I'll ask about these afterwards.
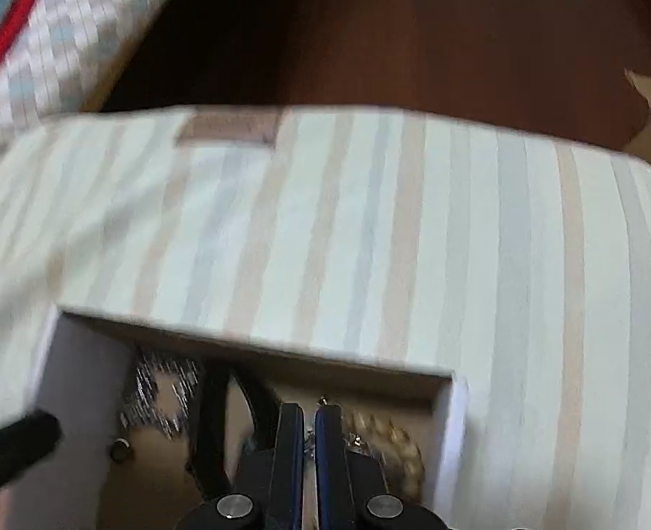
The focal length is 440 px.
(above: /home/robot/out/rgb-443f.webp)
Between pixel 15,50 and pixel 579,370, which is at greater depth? pixel 15,50
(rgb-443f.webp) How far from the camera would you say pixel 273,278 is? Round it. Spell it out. twenty-five centimetres
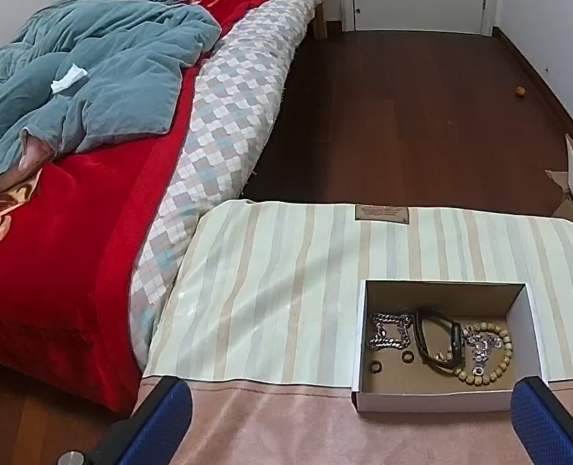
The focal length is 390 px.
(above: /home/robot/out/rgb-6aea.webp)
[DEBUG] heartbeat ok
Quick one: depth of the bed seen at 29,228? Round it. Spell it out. fifty-seven centimetres
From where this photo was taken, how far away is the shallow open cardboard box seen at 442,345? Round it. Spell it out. thirty-nine centimetres
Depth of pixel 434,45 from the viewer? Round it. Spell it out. one hundred ninety-four centimetres
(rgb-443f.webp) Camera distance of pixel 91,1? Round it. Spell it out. forty-four centimetres
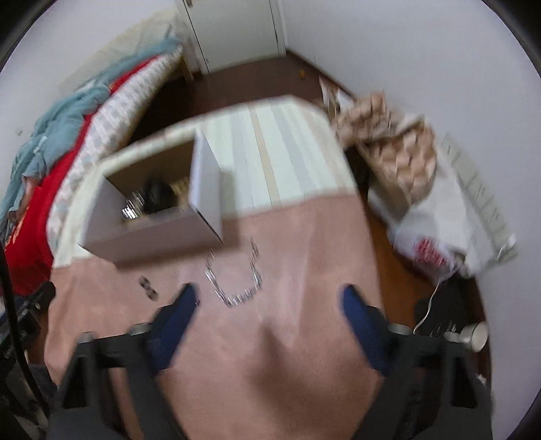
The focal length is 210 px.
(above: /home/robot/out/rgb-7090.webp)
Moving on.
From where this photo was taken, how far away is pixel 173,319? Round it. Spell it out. eight centimetres
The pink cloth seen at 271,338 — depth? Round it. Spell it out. eighteen centimetres
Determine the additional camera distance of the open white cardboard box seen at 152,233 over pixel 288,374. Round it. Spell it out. three centimetres
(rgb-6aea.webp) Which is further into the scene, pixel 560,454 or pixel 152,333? pixel 152,333
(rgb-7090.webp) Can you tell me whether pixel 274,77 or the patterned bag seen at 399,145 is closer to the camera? the patterned bag seen at 399,145
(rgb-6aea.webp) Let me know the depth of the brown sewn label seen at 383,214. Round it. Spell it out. fifty-three centimetres
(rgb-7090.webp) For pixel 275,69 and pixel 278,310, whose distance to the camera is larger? pixel 275,69
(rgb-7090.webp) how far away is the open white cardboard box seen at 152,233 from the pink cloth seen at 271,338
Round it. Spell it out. sixteen centimetres
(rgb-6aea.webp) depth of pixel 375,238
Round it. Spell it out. fifty centimetres
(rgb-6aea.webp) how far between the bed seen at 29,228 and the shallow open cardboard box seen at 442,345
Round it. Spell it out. sixty-six centimetres
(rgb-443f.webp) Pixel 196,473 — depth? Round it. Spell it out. nineteen centimetres
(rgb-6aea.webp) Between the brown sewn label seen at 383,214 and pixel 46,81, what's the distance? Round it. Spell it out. ninety centimetres
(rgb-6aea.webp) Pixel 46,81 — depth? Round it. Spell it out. eighty-two centimetres
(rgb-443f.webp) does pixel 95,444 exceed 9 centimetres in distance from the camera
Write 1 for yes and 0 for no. 1
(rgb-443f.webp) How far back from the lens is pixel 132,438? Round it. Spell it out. twenty-two centimetres
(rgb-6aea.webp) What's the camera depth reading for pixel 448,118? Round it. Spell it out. one hundred forty-three centimetres
